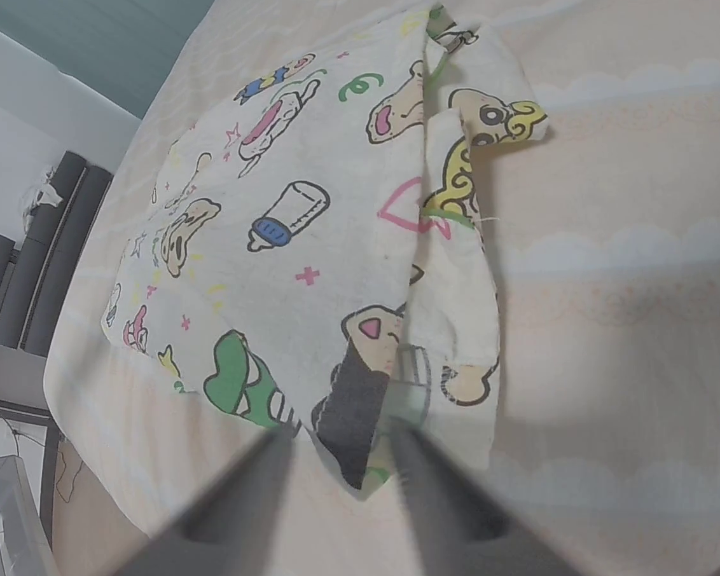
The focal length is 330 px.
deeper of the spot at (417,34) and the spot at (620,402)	the spot at (417,34)
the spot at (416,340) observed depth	0.122 metres
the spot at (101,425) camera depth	0.263 metres
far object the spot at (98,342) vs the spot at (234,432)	the spot at (98,342)
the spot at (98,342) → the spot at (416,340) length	0.391 metres
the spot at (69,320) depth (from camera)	0.456 metres
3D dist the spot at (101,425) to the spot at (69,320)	0.330 metres
